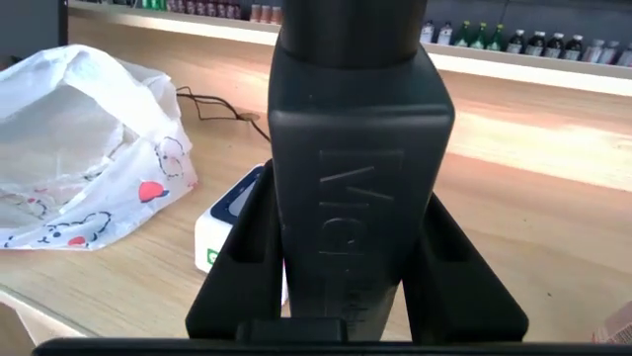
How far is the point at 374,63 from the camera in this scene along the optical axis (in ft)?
0.201

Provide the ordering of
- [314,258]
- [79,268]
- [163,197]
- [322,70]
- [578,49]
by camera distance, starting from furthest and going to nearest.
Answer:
[578,49] → [163,197] → [79,268] → [314,258] → [322,70]

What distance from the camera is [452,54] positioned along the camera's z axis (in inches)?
16.90

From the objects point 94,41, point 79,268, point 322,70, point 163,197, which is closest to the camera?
point 322,70

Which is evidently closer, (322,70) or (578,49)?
(322,70)

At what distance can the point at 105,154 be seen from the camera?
1.532ft

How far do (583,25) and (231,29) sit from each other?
1.797 metres

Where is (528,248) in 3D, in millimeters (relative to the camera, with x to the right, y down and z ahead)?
(240, 78, 361)

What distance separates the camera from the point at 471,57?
416 millimetres

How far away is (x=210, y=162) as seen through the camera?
1.580ft

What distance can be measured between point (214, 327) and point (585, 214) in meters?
0.522

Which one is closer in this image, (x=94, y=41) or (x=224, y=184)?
(x=224, y=184)

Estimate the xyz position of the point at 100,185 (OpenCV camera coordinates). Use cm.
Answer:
(-22.9, 0.7, 34.4)

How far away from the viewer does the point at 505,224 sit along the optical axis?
1.301 ft

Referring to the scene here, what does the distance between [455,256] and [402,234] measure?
1.7cm

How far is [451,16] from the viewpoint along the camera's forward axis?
5.761 feet

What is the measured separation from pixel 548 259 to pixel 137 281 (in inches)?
16.37

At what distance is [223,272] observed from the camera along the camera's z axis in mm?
75

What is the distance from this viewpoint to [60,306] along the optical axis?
0.869 ft

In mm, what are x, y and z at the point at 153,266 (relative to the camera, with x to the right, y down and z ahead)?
(-152, 82, 304)

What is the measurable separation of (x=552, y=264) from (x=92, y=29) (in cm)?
95.5

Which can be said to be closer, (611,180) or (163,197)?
(163,197)

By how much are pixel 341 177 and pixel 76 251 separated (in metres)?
0.352
